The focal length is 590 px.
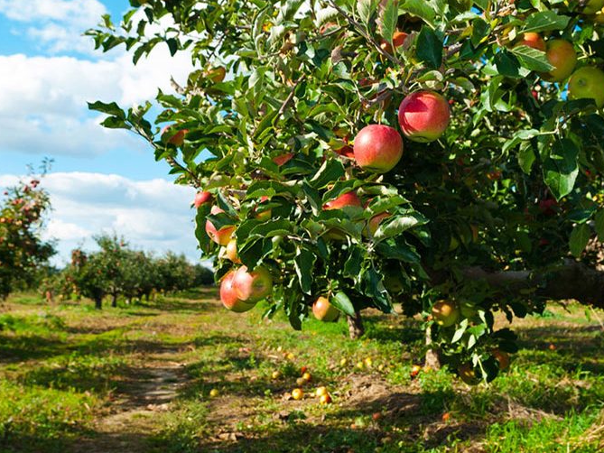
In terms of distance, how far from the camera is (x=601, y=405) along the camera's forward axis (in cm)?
538

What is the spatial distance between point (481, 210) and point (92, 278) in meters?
27.1

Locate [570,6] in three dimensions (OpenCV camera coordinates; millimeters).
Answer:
(909, -745, 1938)

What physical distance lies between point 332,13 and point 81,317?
21.5 meters

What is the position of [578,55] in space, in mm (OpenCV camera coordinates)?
(1005, -622, 2080)

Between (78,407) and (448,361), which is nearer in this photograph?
(448,361)

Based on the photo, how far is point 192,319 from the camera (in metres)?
21.8

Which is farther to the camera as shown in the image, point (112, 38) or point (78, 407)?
point (78, 407)

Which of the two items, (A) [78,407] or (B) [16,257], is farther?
(B) [16,257]

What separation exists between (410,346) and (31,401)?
19.0 feet

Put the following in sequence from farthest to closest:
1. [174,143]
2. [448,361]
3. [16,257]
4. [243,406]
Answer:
[16,257] → [243,406] → [448,361] → [174,143]

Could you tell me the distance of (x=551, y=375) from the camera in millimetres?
7158

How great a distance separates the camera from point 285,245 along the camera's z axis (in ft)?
6.09

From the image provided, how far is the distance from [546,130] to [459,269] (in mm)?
1044

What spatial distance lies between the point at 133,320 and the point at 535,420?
60.2ft

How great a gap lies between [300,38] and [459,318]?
1576mm

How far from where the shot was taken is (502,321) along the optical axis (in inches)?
572

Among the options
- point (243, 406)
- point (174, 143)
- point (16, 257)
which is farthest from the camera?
point (16, 257)

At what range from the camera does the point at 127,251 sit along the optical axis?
110 ft

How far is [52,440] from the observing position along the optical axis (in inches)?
242

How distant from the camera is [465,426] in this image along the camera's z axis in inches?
211

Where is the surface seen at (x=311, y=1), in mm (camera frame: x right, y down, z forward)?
(38, -866, 2276)

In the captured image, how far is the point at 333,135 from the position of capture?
197 cm
